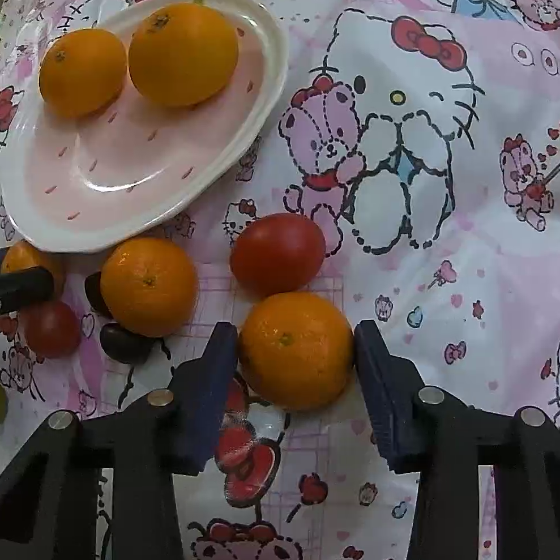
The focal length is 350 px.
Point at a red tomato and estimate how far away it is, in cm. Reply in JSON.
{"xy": [277, 253], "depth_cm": 12.9}
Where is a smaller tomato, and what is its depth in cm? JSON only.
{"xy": [52, 328], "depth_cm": 14.1}
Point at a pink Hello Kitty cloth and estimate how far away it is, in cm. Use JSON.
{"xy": [537, 150], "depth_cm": 14.4}
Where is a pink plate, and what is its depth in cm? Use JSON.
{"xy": [253, 122], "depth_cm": 14.6}
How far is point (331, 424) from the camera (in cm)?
11.2
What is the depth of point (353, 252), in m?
0.140
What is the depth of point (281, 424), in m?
0.120
